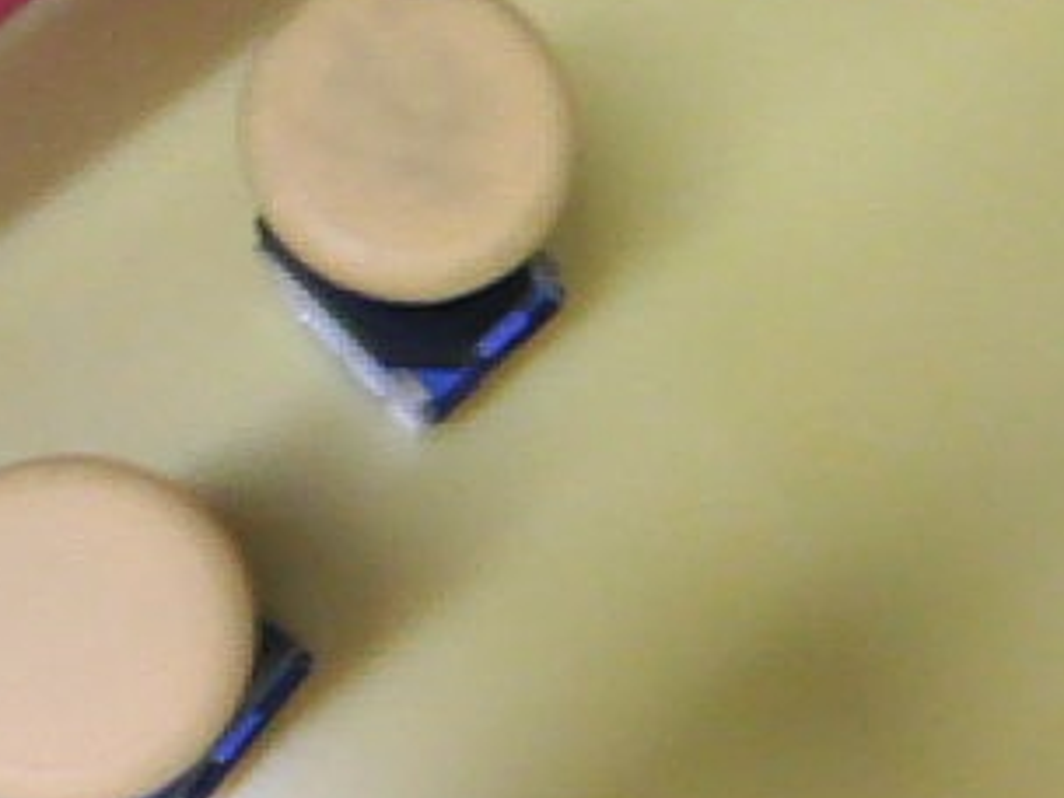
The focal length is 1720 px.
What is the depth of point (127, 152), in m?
0.27
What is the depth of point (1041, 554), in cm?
28.6
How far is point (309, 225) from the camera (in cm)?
19.8
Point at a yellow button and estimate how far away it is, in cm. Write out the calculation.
Location: (407, 117)
Edges: (246, 136), (572, 136)
Size in pixels = 572 - 246 = 326 px
True size ≈ 3.7 cm
Distance = focal length * true size / size in pixels = 1720 * 3.7 / 326 = 19.5 cm
